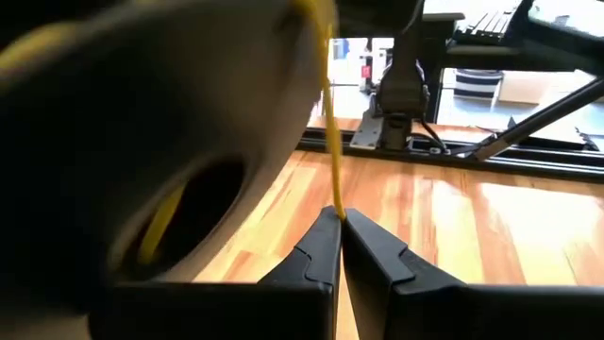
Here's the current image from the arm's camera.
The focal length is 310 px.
The camera is separated from the point at x=388, y=299 by 5.7 centimetres.
The depth at the point at x=414, y=146 is 60.4 centimetres.
The camera sees the point at x=297, y=158 at a depth of 62.9 centimetres.
The real-world distance between the point at x=400, y=225 and the point at x=414, y=146 is approximately 21.6 centimetres.
The depth at the point at x=494, y=204 is 47.3 centimetres.
The point at x=474, y=235 is at a depth of 42.0 centimetres.
Along the camera's viewing axis, the point at x=400, y=225 is 44.7 centimetres out.
